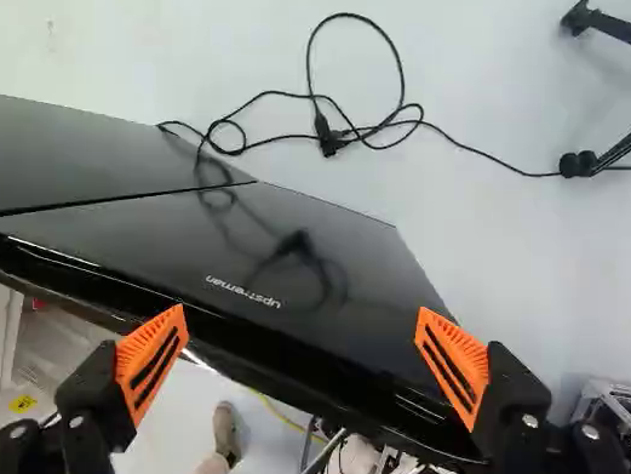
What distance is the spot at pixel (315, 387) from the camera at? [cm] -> roughly 19.4 centimetres
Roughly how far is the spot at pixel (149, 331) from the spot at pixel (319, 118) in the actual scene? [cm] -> roughly 87.5 centimetres
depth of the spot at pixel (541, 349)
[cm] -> roughly 97.9 centimetres
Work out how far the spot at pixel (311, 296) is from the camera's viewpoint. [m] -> roughly 0.284 metres
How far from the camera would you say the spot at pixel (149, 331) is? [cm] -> roughly 14.1 centimetres
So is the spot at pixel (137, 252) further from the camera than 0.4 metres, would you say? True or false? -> false
